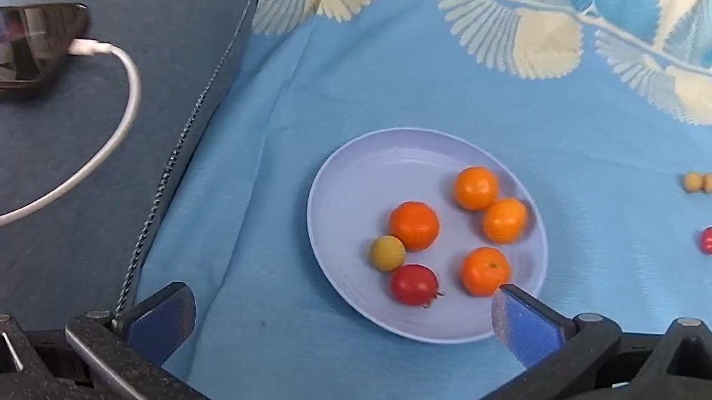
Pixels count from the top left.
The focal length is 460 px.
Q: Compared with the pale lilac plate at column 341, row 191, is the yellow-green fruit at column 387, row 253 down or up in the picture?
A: down
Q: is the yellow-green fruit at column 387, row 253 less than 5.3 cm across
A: yes
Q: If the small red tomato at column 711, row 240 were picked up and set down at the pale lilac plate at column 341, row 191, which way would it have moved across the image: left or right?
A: left
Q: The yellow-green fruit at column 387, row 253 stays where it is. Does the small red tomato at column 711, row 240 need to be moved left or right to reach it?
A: left
